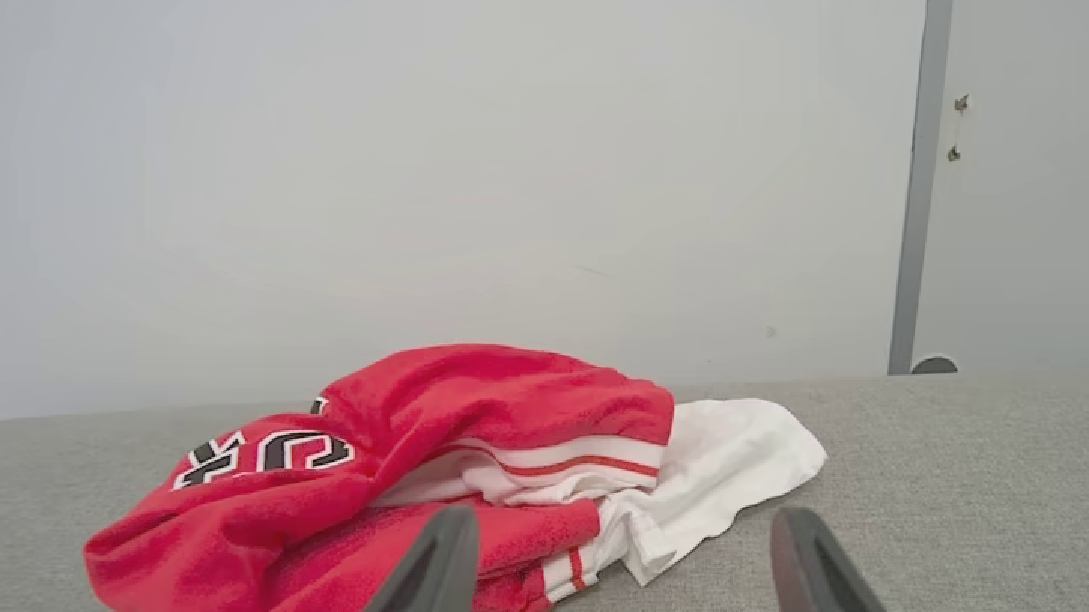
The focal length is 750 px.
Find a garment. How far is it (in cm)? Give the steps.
Pixel: (245, 561)
Endpoints: (98, 594), (670, 423)
Apparent span = sqrt((670 - 98)^2 + (594 - 423)^2) = 597 px
Real span ≈ 20.1 cm
Depth = focal length * real span / apparent span = 750 * 20.1 / 597 = 25.3 cm
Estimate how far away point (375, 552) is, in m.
0.25
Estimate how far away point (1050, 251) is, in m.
0.63
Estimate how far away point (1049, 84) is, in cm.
57.3
